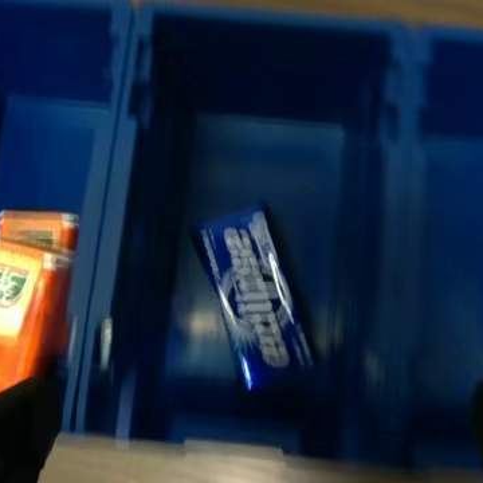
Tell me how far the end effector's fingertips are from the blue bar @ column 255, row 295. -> Measured from the fingertips, the blue bar @ column 255, row 295 is 9.9 centimeters away.
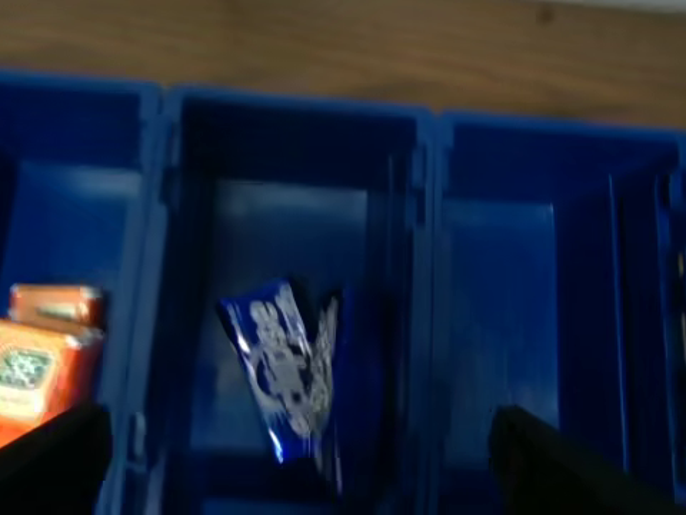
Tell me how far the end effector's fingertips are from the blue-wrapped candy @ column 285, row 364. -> Measured from the fingertips, the blue-wrapped candy @ column 285, row 364 is 10.9 centimeters away.
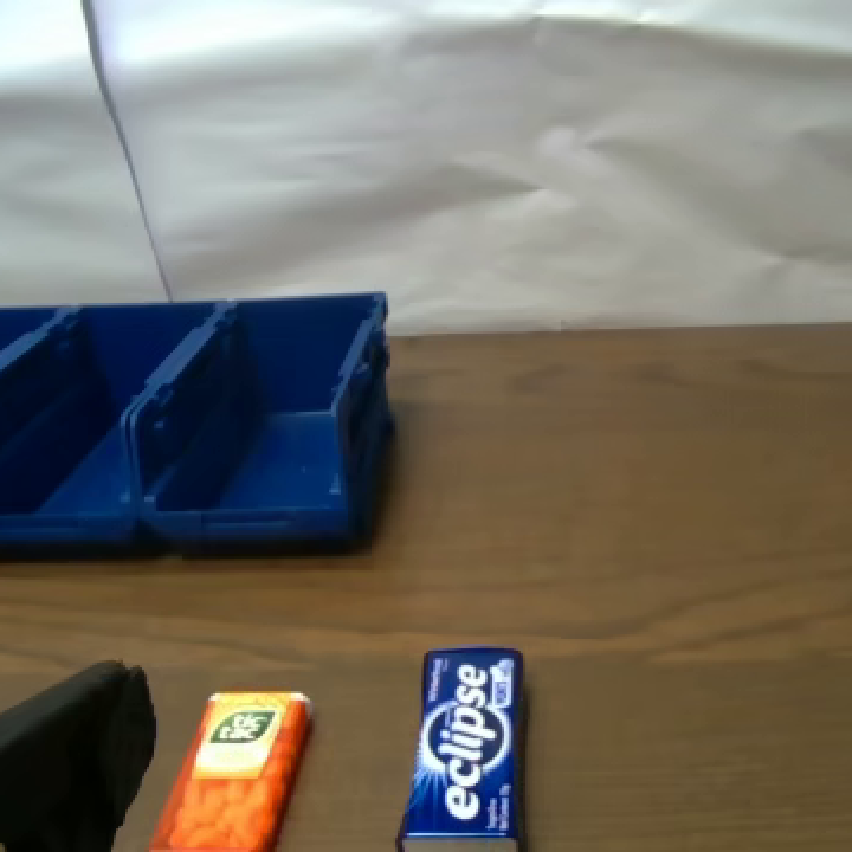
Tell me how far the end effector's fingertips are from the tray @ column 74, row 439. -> Measured from the fingertips, the tray @ column 74, row 439 is 44.1 centimeters away.
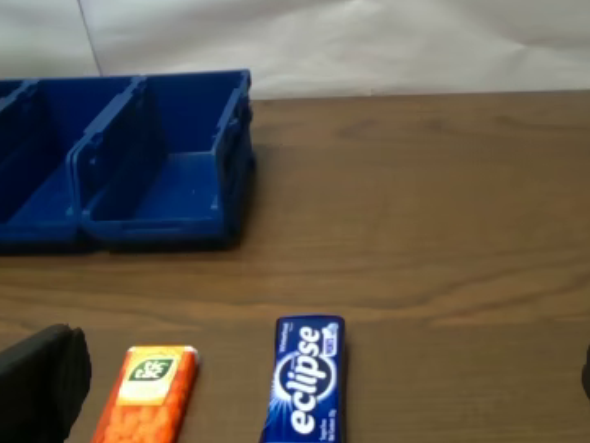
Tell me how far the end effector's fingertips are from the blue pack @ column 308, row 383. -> Measured from the fingertips, the blue pack @ column 308, row 383 is 16.1 centimeters away.
